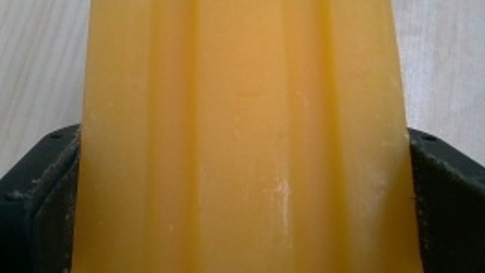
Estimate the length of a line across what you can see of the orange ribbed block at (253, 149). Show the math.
True size ≈ 6.5 cm
Edge pixels: (82, 149), (408, 149)
Apparent size = 408 - 82 = 326 px
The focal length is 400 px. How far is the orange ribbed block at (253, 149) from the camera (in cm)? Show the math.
Distance = focal length × true size / apparent size = 400 × 6.5 / 326 = 8.0 cm
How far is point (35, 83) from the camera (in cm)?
18.2
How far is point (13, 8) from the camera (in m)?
0.19
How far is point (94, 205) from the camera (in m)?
0.08
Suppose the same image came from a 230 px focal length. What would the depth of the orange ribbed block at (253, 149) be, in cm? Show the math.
Distance = focal length × true size / apparent size = 230 × 6.5 / 326 = 4.6 cm
